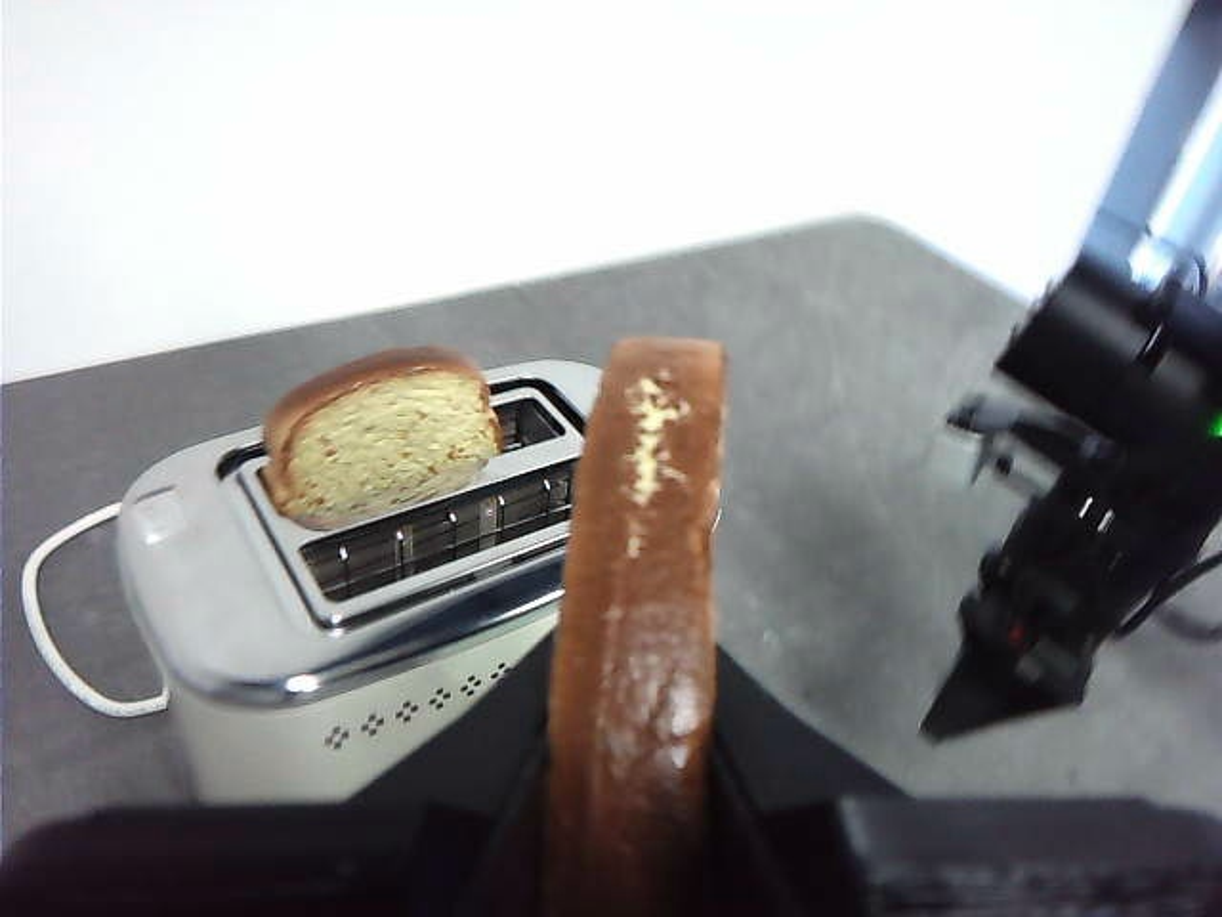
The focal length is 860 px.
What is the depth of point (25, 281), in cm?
65.3
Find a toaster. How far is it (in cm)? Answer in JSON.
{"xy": [327, 631], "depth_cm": 32.6}
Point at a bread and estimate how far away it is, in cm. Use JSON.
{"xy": [638, 574], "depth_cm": 9.0}
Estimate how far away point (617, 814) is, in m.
0.09
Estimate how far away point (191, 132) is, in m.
0.65
